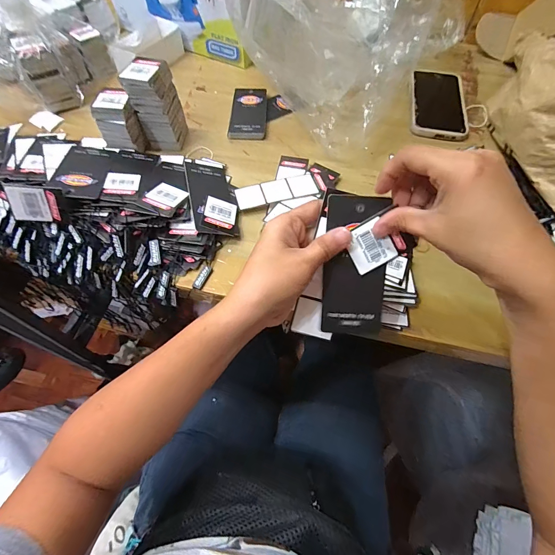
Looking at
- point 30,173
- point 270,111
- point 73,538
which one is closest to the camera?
point 73,538

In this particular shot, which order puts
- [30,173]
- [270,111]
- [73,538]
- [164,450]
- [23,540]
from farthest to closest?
[270,111] → [164,450] → [30,173] → [73,538] → [23,540]

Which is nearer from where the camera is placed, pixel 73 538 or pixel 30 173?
pixel 73 538

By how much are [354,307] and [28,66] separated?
1.678 feet

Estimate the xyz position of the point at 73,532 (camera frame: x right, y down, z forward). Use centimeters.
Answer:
(-14.7, 18.4, 23.4)

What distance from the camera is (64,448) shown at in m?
0.247

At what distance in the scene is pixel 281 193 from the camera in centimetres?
38.8

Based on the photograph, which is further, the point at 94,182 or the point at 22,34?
the point at 22,34

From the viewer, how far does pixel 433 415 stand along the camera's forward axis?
0.826 m

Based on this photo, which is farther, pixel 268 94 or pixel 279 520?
pixel 268 94

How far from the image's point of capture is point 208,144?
0.446m

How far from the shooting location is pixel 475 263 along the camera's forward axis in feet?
0.635

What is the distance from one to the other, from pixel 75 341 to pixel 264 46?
0.663 meters

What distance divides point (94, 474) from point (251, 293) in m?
0.186

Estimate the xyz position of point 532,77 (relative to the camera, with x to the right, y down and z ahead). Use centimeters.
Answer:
(28.4, -22.2, 36.0)

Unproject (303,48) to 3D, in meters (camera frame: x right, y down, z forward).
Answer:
(0.040, -0.355, 0.501)

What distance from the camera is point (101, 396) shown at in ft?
0.842

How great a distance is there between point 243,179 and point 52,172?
0.209 meters

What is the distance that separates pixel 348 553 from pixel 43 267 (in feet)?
1.306

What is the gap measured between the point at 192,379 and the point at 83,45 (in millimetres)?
539

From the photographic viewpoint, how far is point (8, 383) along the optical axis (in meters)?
1.126

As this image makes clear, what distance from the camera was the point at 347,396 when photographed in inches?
18.79

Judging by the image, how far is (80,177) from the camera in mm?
343
